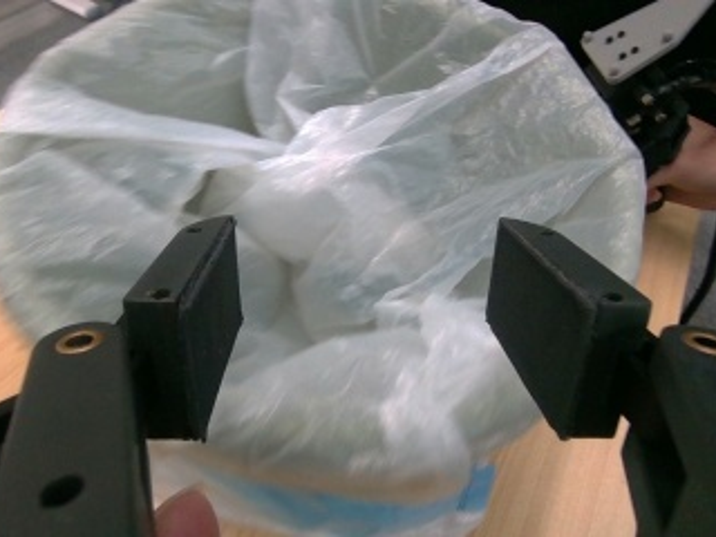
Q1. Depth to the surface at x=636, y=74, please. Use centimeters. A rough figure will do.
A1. 30 centimeters

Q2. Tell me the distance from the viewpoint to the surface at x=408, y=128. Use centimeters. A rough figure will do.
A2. 19 centimeters

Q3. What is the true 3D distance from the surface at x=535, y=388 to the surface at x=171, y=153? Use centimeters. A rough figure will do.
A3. 14 centimeters

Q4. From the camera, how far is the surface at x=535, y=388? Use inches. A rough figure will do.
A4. 4 inches

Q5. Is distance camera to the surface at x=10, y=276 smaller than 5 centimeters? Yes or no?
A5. no

